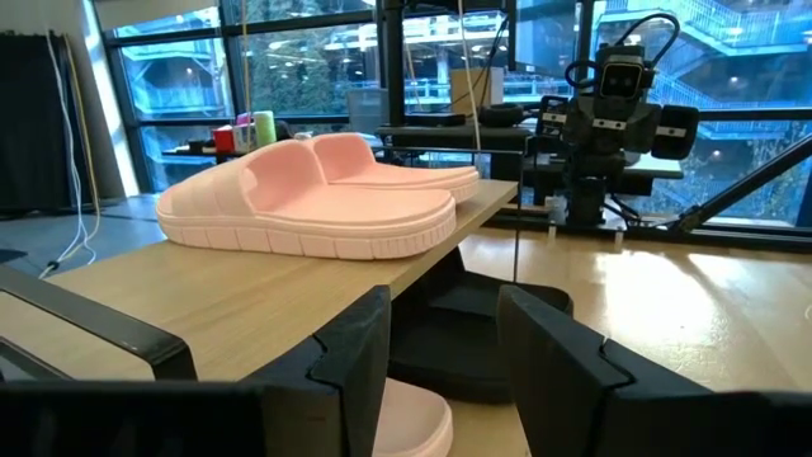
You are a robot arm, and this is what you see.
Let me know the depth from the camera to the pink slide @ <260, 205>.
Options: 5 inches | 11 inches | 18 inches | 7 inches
11 inches
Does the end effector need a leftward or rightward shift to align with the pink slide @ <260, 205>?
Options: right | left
left
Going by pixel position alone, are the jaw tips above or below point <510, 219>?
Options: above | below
below
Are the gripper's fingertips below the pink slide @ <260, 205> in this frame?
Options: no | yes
yes
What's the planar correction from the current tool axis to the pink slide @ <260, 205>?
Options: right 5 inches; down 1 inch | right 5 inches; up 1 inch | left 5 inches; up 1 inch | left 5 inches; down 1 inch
left 5 inches; down 1 inch
